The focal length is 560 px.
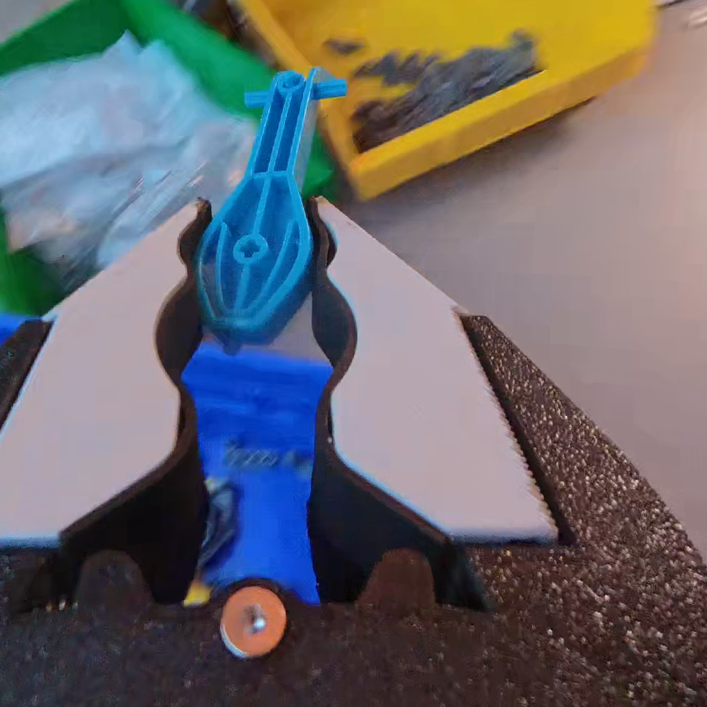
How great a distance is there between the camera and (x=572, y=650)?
0.063 metres

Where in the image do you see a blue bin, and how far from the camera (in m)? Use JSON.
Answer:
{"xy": [255, 400], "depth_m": 0.273}

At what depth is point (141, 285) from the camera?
97 mm

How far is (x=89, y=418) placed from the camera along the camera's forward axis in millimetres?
74

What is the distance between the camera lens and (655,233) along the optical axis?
357 millimetres

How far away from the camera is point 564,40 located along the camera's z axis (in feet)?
1.350

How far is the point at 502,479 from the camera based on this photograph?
0.077 meters

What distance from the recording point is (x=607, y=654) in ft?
0.208

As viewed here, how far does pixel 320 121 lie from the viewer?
34.8cm
